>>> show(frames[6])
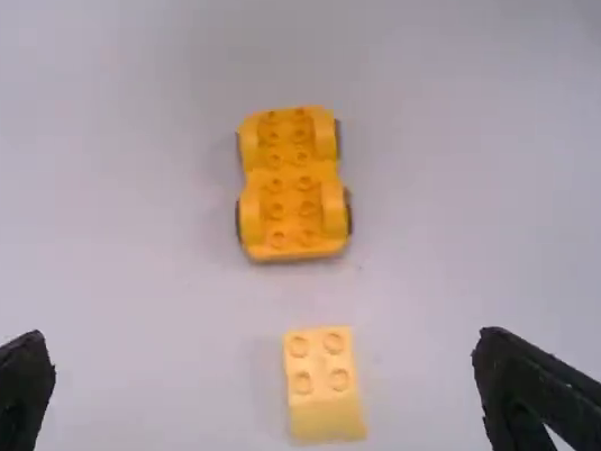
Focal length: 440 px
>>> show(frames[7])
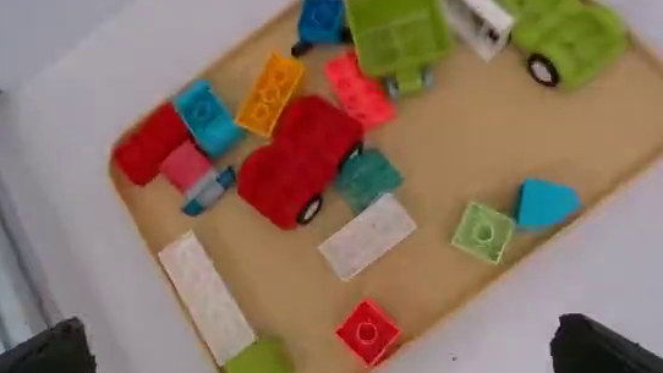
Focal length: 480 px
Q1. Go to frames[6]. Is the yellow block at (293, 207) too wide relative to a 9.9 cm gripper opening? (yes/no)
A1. no

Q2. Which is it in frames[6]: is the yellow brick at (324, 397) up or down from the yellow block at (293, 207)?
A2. down

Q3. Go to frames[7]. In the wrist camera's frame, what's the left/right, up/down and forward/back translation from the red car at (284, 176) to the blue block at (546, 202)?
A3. 16.9 cm right; 1.6 cm down; 4.7 cm back

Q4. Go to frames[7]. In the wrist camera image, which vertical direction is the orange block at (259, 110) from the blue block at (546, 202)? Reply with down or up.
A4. up

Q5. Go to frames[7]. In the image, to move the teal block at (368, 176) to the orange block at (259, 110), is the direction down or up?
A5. up

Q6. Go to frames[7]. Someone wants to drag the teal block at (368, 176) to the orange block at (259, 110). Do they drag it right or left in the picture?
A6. left

